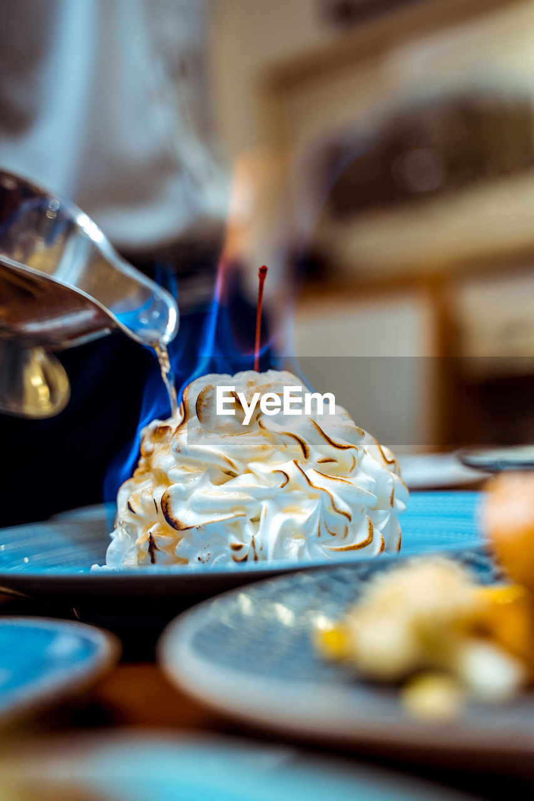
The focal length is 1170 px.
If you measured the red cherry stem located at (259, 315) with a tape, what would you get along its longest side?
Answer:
around 1.6 inches
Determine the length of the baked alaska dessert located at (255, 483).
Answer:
around 3.9 inches
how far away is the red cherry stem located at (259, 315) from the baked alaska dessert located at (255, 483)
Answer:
around 2.8 inches
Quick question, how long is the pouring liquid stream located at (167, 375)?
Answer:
around 1.2 inches
